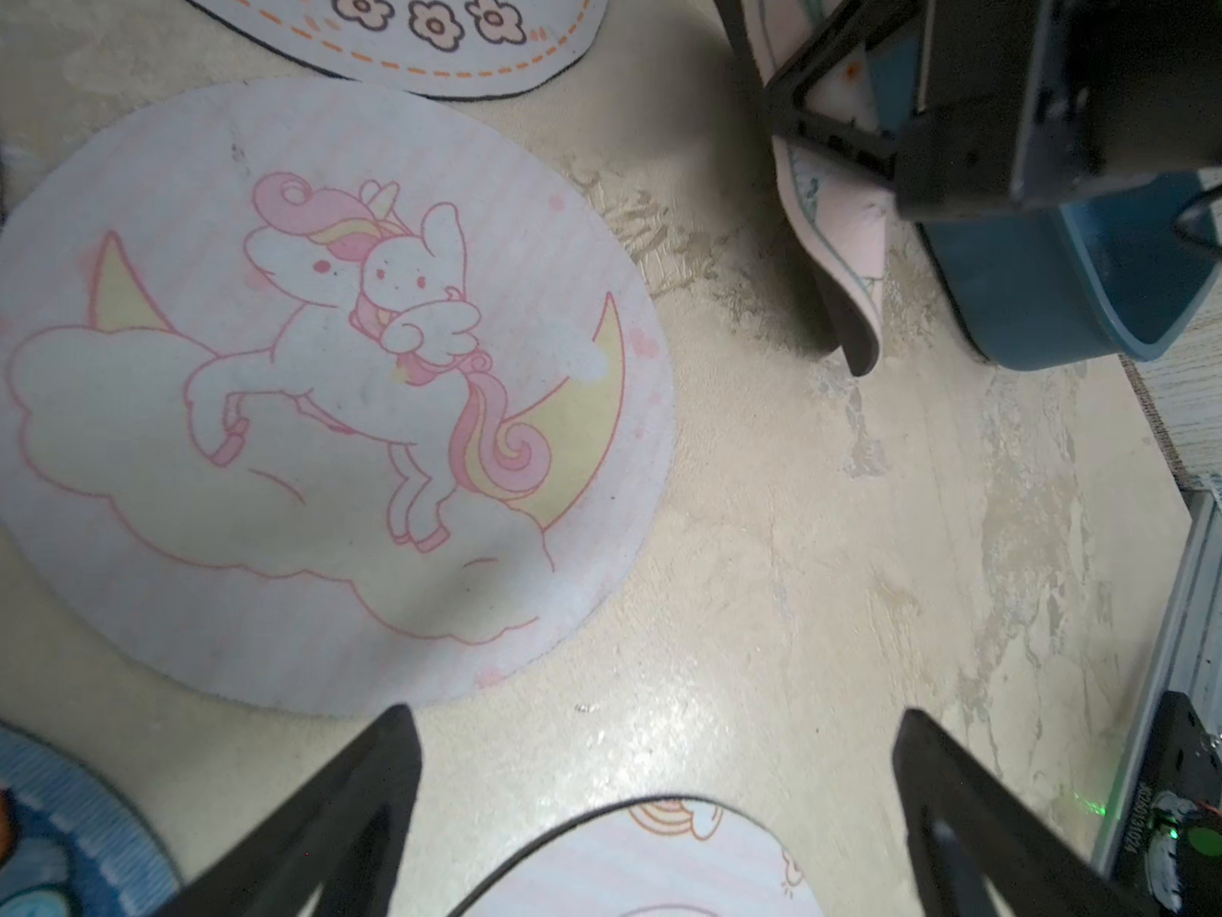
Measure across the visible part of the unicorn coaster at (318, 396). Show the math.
True size ≈ 17.0 cm
Edge pixels: (211, 695), (425, 99)
Size in pixels = √((425 − 211)² + (695 − 99)²) = 633 px
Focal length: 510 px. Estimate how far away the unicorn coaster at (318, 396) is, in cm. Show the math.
Distance = focal length × true size ÷ size in pixels = 510 × 17.0 ÷ 633 = 13.7 cm
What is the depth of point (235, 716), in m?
0.12
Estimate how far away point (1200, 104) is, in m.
0.10
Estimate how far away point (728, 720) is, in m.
0.18
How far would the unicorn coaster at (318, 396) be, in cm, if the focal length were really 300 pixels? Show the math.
Distance = focal length × true size ÷ size in pixels = 300 × 17.0 ÷ 633 = 8.1 cm
